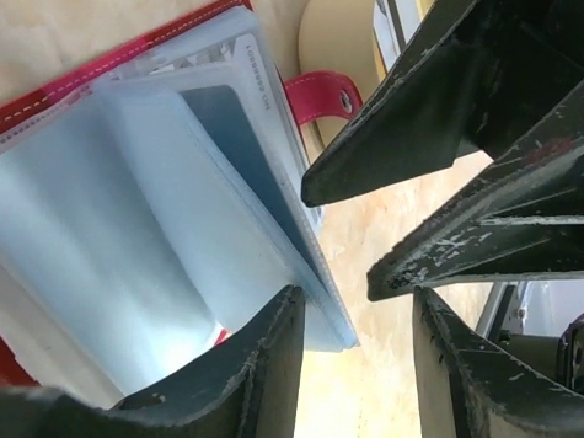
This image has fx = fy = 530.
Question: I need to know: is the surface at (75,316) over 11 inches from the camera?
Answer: No.

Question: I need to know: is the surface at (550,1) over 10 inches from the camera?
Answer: No.

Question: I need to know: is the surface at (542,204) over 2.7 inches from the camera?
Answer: Yes.

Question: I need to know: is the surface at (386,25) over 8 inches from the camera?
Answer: Yes.

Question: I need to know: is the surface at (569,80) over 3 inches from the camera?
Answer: Yes.

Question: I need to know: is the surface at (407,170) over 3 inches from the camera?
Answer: Yes.

